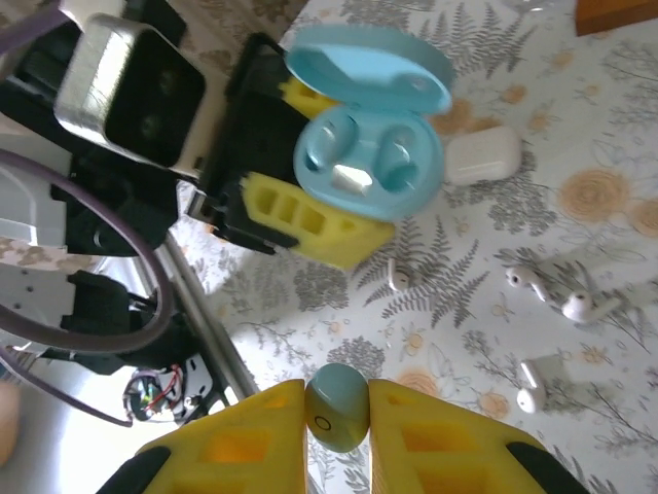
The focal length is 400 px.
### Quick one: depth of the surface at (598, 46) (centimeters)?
Depth: 31.5 centimeters.

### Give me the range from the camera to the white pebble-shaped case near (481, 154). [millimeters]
The camera is 320 millimeters from the white pebble-shaped case near (481, 154).

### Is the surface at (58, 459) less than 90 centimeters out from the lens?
Yes

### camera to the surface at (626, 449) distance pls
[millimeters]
Somewhere near 225 millimeters.

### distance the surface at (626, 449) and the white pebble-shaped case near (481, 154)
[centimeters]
It's about 21.6 centimeters.

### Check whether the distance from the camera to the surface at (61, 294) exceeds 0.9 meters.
No

